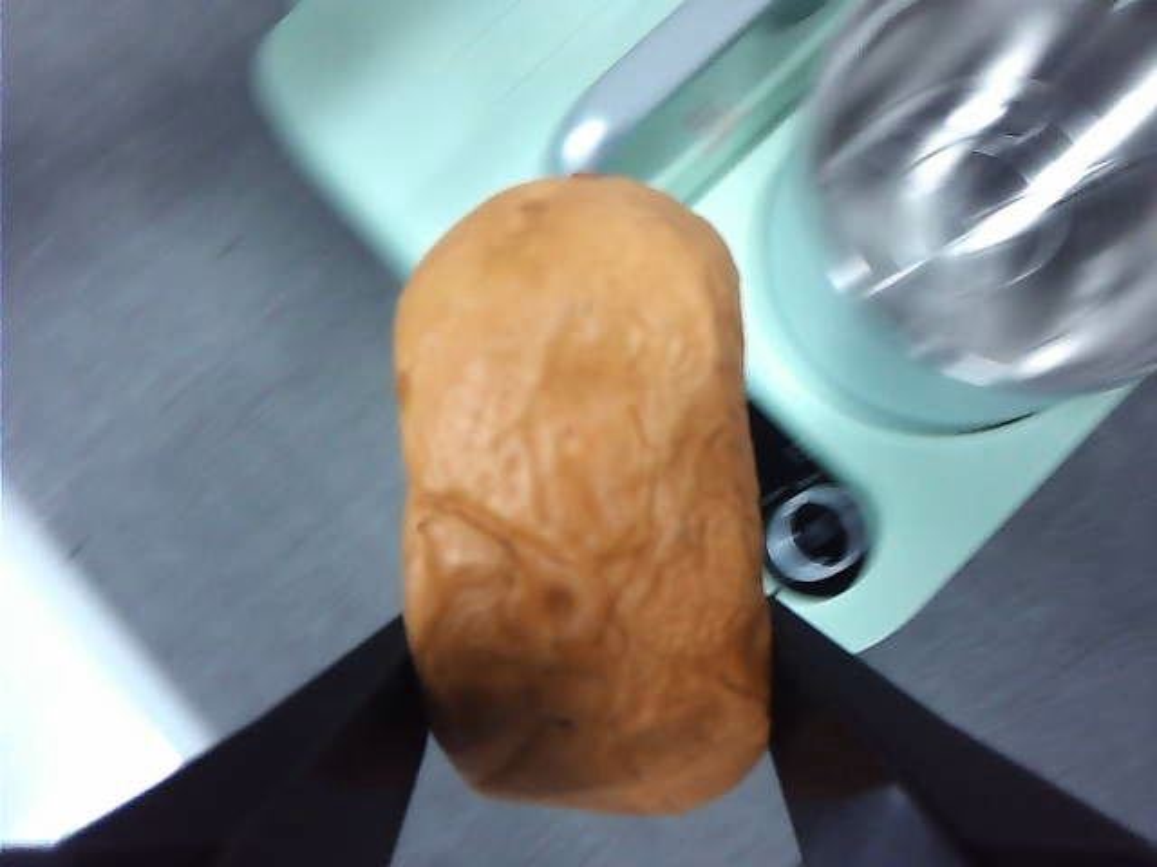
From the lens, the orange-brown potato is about 9cm away.
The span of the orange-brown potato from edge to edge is 4cm.
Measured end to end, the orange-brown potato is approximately 8cm.
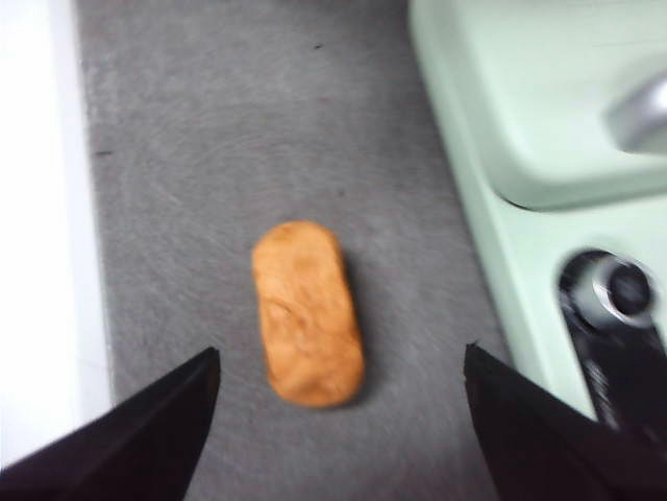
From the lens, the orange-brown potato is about 23cm away.
